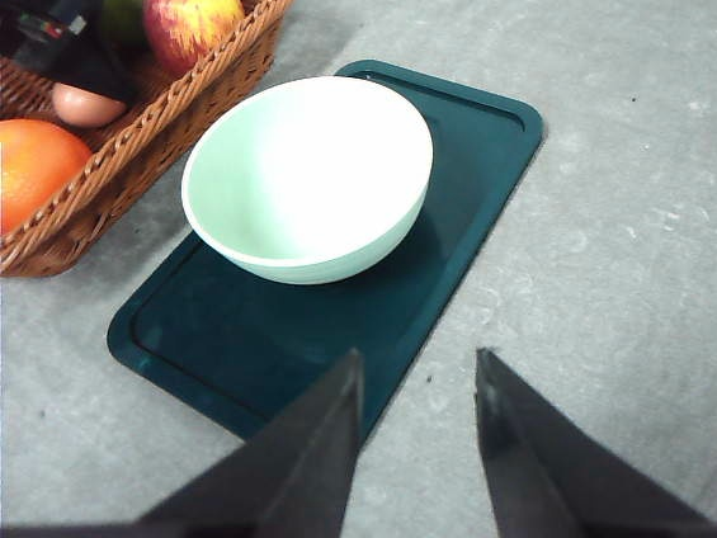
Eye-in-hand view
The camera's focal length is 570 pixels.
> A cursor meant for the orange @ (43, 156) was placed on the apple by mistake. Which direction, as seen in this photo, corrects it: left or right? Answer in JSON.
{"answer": "left"}
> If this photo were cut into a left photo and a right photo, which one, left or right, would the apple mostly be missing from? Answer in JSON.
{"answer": "right"}
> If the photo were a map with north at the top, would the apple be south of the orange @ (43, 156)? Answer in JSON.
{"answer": "no"}
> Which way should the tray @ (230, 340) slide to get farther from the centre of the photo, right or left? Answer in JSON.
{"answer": "left"}
